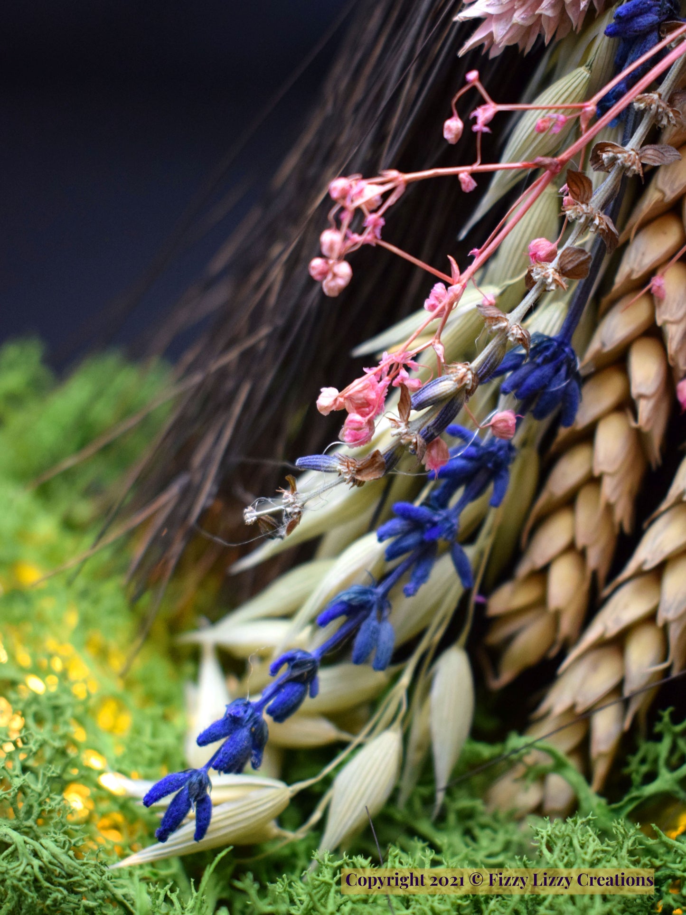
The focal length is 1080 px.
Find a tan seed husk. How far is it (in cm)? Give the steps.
Position in the image: (222, 827)
Edge pixels: (112, 865), (290, 796)
Span in the image = √((290 − 112)² + (865 − 796)²) = 191 px
Physical span ≈ 2.1 cm
Distance = focal length × physical span / span in the image = 1080 × 2.1 / 191 = 11.9 cm
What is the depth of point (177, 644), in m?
0.16
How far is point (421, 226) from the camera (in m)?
0.13
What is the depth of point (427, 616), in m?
0.13
